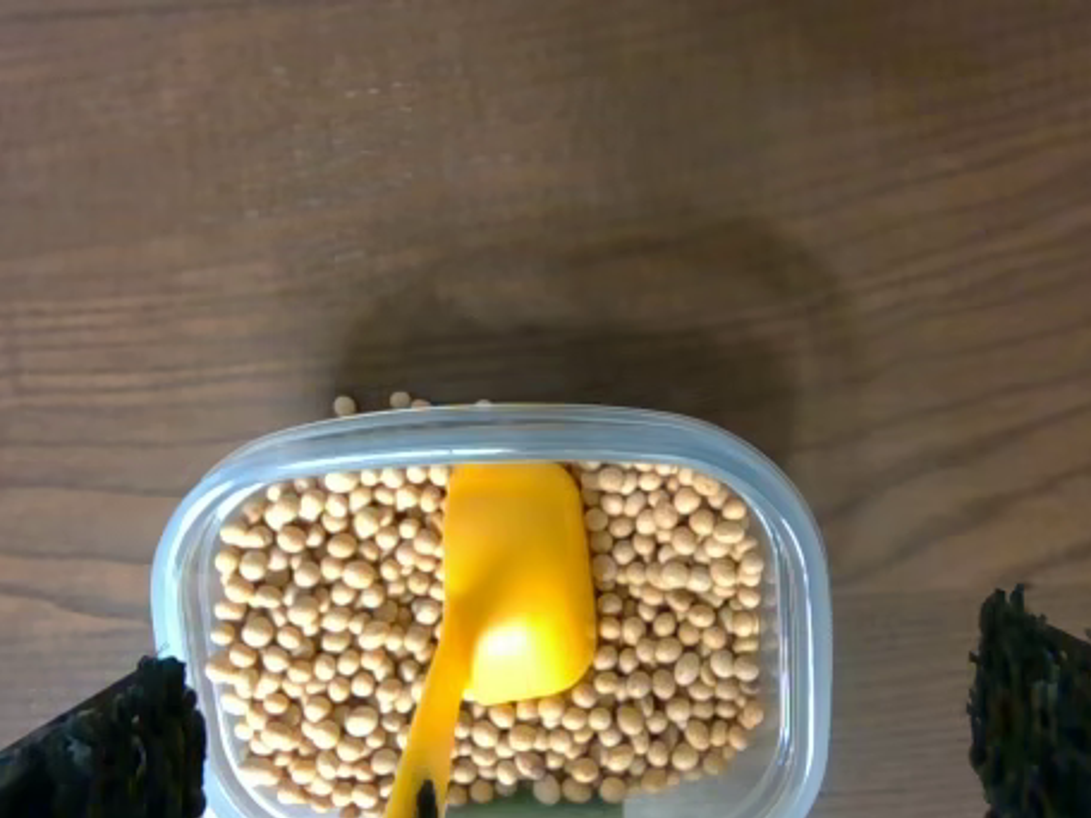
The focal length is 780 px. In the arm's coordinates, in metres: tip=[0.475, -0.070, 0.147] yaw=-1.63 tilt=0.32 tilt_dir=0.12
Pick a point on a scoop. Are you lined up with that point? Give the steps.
Scoop: pixel (517, 587)
Where the gripper would land: (582, 518)
Gap right in the image ≈ -0.014 m
Gap up in the image ≈ -0.013 m
Image right, in the arm's axes = (cos(yaw), sin(yaw)) = (cos(-1.63), sin(-1.63)) = (-0.059, -0.998)
Image up, in the arm's axes = (-sin(yaw), cos(yaw)) = (0.998, -0.059)
Move = gap right · image right + gap up · image up = -0.014 · (-0.059, -0.998) + (-0.013) · (0.998, -0.059) = (-0.012, 0.015) m
New position = tip + move = (0.475, -0.070) + (-0.012, 0.015) = (0.463, -0.055) m
Distance to move = √((-0.012)² + 0.015²) = 0.019 m
Lined up (within 0.02 m)? 0.019 < 0.02, so yes
